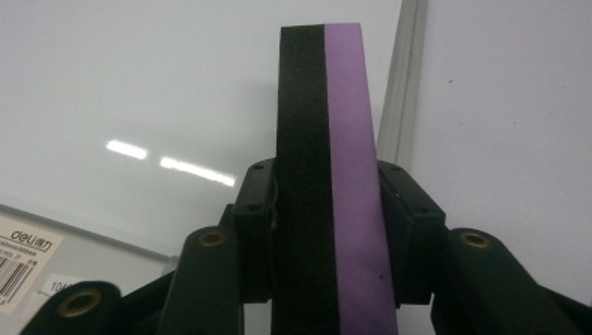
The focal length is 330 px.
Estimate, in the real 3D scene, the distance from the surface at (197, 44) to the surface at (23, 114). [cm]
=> 10.1
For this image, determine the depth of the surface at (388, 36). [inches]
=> 8.4
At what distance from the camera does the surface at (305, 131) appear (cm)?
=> 9.7
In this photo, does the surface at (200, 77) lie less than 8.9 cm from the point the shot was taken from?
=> no
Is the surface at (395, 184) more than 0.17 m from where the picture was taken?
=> no
